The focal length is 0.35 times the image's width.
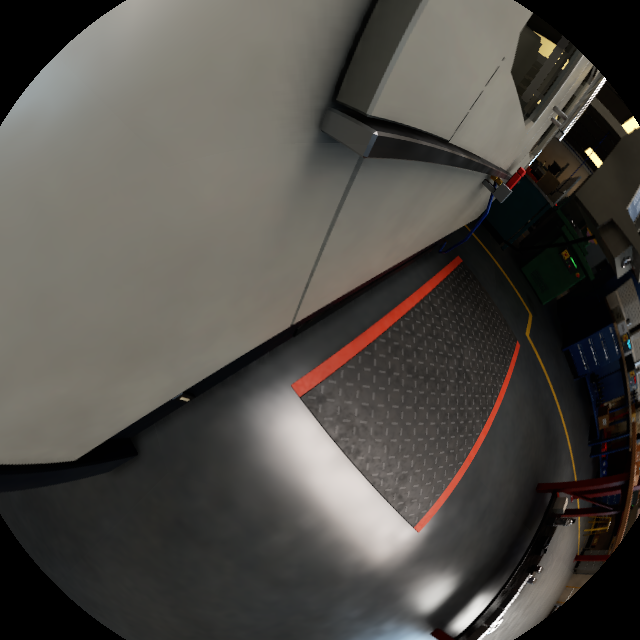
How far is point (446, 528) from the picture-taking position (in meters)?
0.64

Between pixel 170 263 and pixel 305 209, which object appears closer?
pixel 170 263

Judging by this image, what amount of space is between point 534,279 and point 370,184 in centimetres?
300.9

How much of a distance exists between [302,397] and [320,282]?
20.40 inches

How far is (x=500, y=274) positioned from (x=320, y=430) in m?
2.14

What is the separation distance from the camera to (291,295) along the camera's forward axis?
0.35 meters

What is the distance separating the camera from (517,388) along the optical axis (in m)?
1.12

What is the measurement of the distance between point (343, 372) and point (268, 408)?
1.029ft

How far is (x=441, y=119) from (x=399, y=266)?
989mm

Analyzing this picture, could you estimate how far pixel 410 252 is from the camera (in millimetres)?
673

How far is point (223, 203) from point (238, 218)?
0.02 m

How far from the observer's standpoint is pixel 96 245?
0.08 m

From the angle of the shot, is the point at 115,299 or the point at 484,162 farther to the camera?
the point at 484,162

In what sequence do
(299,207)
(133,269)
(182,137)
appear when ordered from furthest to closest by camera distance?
(299,207)
(133,269)
(182,137)

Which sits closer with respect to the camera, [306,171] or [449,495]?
[306,171]

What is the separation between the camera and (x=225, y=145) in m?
0.09

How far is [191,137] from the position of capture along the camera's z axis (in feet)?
0.24

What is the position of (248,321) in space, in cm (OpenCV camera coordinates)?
(-10.6, 0.2, 32.3)

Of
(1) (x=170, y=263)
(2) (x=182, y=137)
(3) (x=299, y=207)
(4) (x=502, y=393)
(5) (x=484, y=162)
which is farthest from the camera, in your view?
(4) (x=502, y=393)

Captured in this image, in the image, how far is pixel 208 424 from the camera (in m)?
0.65

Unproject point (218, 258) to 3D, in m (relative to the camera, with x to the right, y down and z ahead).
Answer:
(-0.084, -0.051, 0.170)

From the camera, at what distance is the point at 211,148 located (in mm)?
86

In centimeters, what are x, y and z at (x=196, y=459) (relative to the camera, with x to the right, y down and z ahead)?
(-41.9, 47.3, 58.3)
